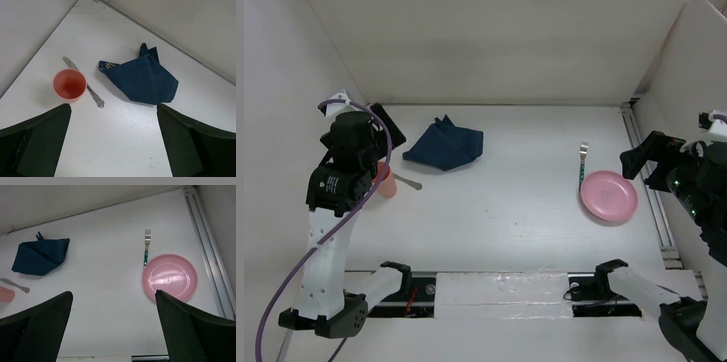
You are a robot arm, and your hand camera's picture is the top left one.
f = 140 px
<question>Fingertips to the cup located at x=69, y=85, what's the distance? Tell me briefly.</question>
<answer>Straight-line range from the fingertips to the cup located at x=69, y=85: 36.6 cm.</answer>
